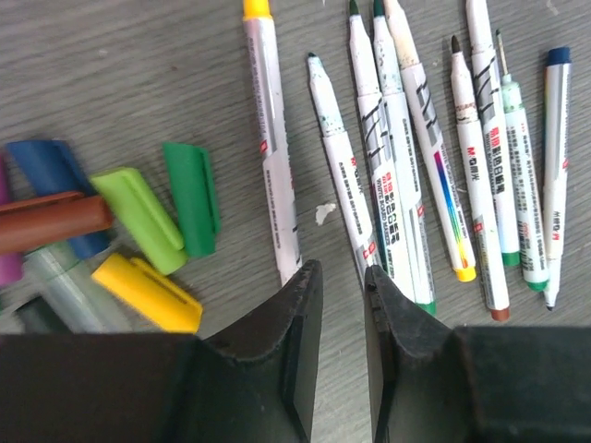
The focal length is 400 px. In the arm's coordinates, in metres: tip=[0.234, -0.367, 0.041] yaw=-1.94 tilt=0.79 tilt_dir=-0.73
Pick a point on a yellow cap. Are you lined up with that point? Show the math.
Yellow cap: pixel (131, 281)
Spot straight below the gripper: (323, 258)
Gap right in the image ≈ -0.072 m
Gap up in the image ≈ -0.001 m
Image right, in the arm's axes = (cos(yaw), sin(yaw)) = (cos(-1.94), sin(-1.94)) = (-0.361, -0.933)
Image up, in the arm's axes = (-sin(yaw), cos(yaw)) = (0.933, -0.361)
Move = gap right × image right + gap up × image up = -0.072 × (-0.361, -0.933) + (-0.001) × (0.933, -0.361) = (0.025, 0.068) m
Target = tip + move = (0.234, -0.367) + (0.025, 0.068) = (0.259, -0.299) m
Length of the move = √(0.025² + 0.068²) = 0.072 m
Lined up (within 0.02 m)? 0.072 ≥ 0.02, so no
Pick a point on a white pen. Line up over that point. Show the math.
White pen: pixel (412, 69)
Spot straight below the gripper: (323, 258)
Gap right in the image ≈ 0.033 m
Gap up in the image ≈ 0.077 m
Image right, in the arm's axes = (cos(yaw), sin(yaw)) = (cos(-1.94), sin(-1.94)) = (-0.361, -0.933)
Image up, in the arm's axes = (-sin(yaw), cos(yaw)) = (0.933, -0.361)
Move = gap right × image right + gap up × image up = 0.033 × (-0.361, -0.933) + 0.077 × (0.933, -0.361) = (0.060, -0.059) m
Target = tip + move = (0.234, -0.367) + (0.060, -0.059) = (0.294, -0.426) m
Length of the move = √(0.060² + (-0.059)²) = 0.084 m
Lined up to begin with (within 0.02 m)? 0.084 ≥ 0.02, so no
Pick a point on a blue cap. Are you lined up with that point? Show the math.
Blue cap: pixel (44, 159)
Spot straight below the gripper: (323, 258)
Gap right in the image ≈ -0.094 m
Gap up in the image ≈ 0.041 m
Image right, in the arm's axes = (cos(yaw), sin(yaw)) = (cos(-1.94), sin(-1.94)) = (-0.361, -0.933)
Image up, in the arm's axes = (-sin(yaw), cos(yaw)) = (0.933, -0.361)
Move = gap right × image right + gap up × image up = -0.094 × (-0.361, -0.933) + 0.041 × (0.933, -0.361) = (0.072, 0.073) m
Target = tip + move = (0.234, -0.367) + (0.072, 0.073) = (0.306, -0.294) m
Length of the move = √(0.072² + 0.073²) = 0.103 m
Lined up (within 0.02 m)? 0.103 ≥ 0.02, so no
